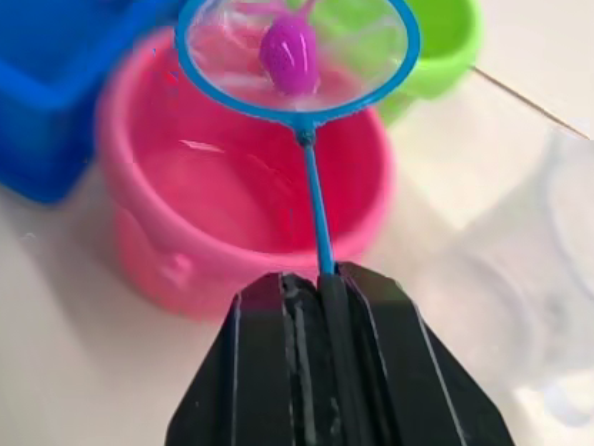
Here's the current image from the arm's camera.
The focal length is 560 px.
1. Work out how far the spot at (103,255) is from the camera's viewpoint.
The depth is 9.6 in.
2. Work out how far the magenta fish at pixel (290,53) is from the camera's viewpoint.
The depth is 6.9 in.
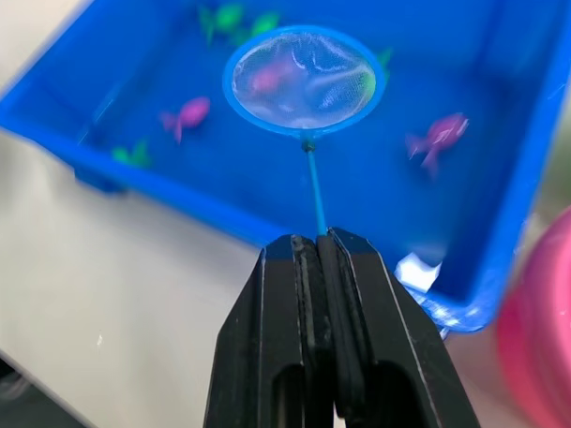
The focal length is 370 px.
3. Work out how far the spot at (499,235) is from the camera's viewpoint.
The depth is 5.7 in.
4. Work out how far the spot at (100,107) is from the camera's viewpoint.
The depth is 11.0 in.
